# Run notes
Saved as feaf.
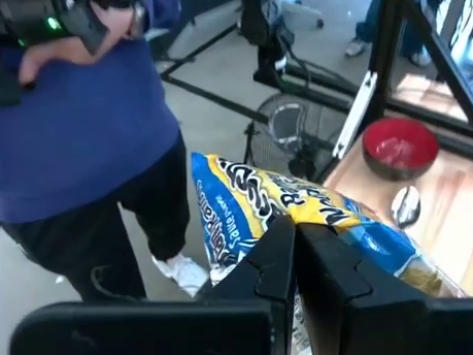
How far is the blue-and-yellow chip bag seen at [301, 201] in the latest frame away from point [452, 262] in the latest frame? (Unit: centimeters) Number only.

43.7

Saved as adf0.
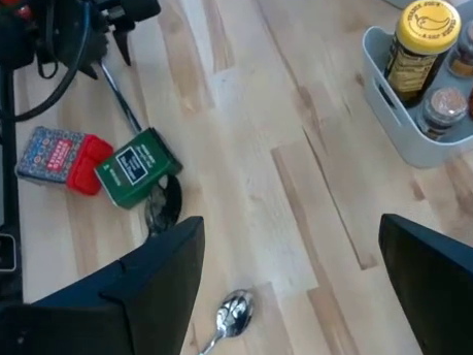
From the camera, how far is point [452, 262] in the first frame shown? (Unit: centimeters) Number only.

42.7

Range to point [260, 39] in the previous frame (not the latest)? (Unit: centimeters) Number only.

65.2

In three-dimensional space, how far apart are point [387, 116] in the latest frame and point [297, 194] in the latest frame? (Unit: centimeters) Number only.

12.2

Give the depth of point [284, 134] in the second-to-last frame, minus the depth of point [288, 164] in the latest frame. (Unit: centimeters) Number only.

92.1

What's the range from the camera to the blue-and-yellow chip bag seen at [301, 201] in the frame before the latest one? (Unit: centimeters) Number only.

10.2

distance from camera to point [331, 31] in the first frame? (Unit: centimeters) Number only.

250.0

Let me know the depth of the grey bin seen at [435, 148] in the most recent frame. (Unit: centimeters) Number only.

27.0

